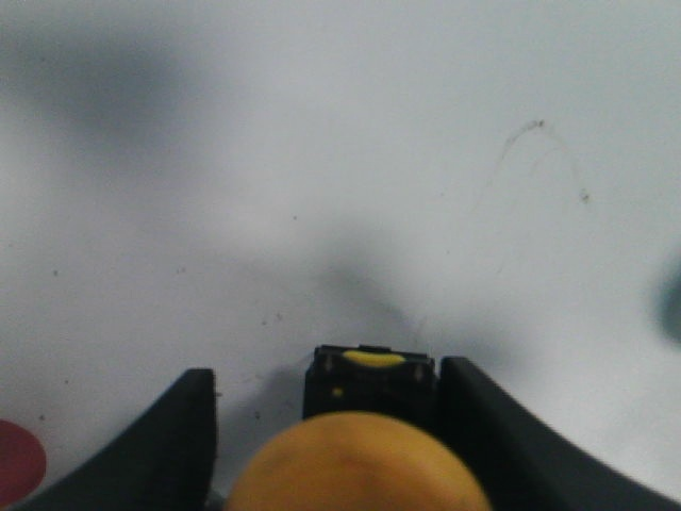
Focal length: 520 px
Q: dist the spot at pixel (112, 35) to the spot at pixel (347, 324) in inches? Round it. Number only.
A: 4
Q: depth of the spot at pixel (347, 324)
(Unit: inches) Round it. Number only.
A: 6
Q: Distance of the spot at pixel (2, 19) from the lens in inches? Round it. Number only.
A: 6
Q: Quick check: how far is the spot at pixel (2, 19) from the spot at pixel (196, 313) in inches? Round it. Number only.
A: 4
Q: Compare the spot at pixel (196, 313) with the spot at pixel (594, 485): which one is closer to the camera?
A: spot at pixel (594, 485)
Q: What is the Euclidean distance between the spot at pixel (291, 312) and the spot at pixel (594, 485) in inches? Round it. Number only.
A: 4
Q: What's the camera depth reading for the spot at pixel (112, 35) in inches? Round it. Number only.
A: 6
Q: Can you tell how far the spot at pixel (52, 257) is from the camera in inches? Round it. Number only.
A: 6
